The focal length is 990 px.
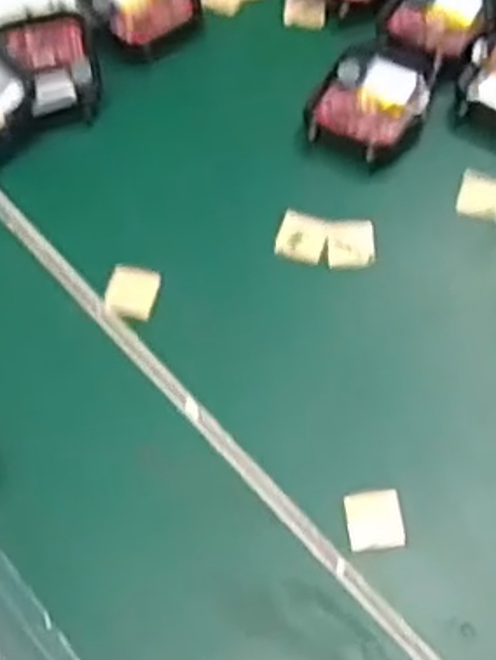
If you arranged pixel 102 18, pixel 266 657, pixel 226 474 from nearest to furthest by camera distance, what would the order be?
pixel 266 657, pixel 226 474, pixel 102 18

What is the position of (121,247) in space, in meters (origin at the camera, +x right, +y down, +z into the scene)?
(-0.042, -0.027, 0.333)

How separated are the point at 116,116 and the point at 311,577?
0.182 meters

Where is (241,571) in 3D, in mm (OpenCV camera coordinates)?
(-2, 68, 271)

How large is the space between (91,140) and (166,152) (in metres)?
0.027

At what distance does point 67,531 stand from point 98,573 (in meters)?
0.016

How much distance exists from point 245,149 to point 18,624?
196 mm

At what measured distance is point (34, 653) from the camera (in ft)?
0.670

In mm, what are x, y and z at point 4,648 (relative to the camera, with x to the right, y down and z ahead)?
(-52, 67, 204)

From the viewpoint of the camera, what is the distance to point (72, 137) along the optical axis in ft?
1.170

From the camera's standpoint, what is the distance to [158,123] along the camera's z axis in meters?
0.359

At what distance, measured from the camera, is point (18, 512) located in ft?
0.916

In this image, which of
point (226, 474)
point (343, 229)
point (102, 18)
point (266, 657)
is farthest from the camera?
point (102, 18)

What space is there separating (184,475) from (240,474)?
1.6 cm

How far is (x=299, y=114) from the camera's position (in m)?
0.355

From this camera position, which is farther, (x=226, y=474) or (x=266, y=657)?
(x=226, y=474)

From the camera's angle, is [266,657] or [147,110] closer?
[266,657]

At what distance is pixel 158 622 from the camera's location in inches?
10.30

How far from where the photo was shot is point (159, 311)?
319 millimetres

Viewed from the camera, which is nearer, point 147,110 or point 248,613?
point 248,613

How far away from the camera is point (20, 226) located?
1.109ft

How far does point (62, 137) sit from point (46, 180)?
19 mm

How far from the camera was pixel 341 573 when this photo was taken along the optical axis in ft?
0.886
